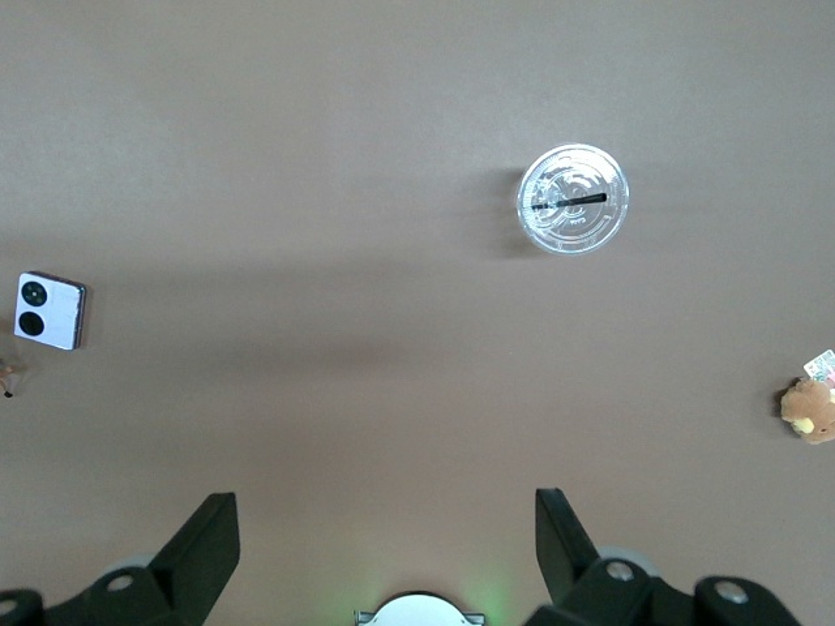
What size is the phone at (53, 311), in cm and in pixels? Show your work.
True span ≈ 8.1 cm
Edge pixels: (16, 305), (82, 316)
Apparent span = √((82 − 16)² + (316 − 305)²) = 67 px
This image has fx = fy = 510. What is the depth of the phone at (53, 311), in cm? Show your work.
Distance from the camera = focal length × true span ÷ apparent span = 510 × 8.1 ÷ 67 = 61.7 cm
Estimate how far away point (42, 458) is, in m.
0.70
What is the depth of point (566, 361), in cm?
62.8
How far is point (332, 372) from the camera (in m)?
0.65
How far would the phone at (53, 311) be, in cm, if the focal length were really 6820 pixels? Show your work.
Distance from the camera = focal length × true span ÷ apparent span = 6820 × 8.1 ÷ 67 = 824.5 cm
